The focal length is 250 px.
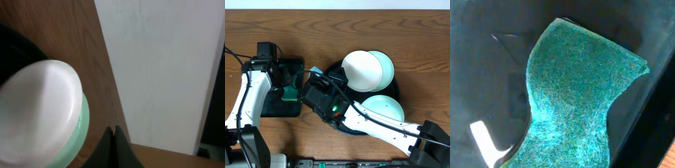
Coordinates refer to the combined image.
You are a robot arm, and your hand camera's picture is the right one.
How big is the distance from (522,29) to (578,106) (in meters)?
0.066

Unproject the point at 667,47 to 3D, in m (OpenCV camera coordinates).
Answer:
(0.075, -0.026, 0.184)

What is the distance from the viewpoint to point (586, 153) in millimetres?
166

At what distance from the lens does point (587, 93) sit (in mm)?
164

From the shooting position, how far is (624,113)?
189 mm

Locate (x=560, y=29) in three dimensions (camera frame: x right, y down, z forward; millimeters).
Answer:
(-2, -34, 161)

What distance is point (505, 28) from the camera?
0.569ft

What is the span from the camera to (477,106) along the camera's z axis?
180 millimetres

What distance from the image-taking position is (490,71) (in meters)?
0.177

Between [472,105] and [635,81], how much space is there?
12.0 cm

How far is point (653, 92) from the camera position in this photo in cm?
18.8

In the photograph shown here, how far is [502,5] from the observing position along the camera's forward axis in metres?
0.171

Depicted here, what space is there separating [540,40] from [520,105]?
5.1cm

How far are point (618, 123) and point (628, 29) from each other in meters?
0.069
